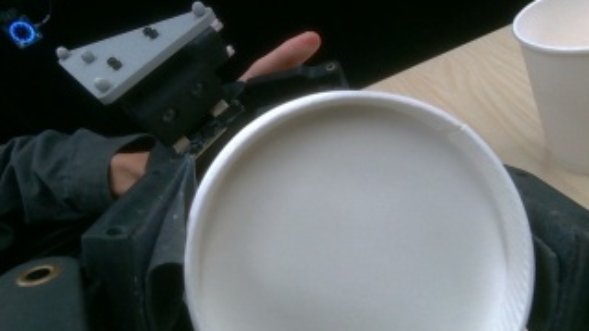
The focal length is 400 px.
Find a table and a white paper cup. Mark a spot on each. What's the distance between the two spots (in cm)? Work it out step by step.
Table: pixel (495, 91), depth ≈ 38.3 cm
White paper cup: pixel (355, 239), depth ≈ 8.1 cm
Offset in the image plane ≈ 19.6 cm
Depth offset = 38.3 - 8.1 = 30.2 cm
Distance = √(offset in the image plane² + depth offset²) = √(19.6² + 30.2²) = 36.0 cm
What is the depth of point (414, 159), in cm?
8.2
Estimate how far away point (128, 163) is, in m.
0.319
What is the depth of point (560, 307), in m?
0.072
